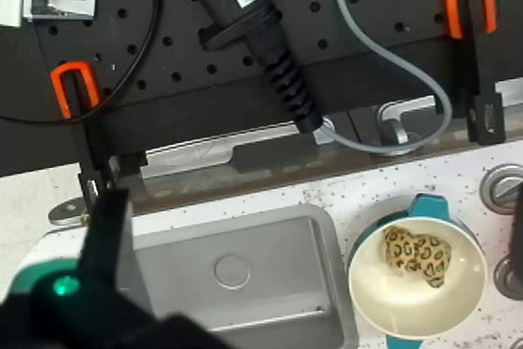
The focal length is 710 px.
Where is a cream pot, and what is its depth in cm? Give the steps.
Location: (409, 309)
Endpoints: (358, 312), (473, 236)
Apparent span = sqrt((473 - 358)^2 + (312 - 236)^2) = 138 px
Physical span: about 12.5 cm
Distance from the camera = focal length * physical span / apparent span = 710 * 12.5 / 138 = 64.3 cm
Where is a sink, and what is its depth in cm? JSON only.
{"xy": [274, 245], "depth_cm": 81.7}
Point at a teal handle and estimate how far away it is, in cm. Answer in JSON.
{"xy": [428, 207], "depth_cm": 62.4}
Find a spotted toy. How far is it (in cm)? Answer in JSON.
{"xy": [417, 254], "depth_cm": 65.1}
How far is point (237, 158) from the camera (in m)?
0.856
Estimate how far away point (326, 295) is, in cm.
82.8
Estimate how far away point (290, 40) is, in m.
0.511
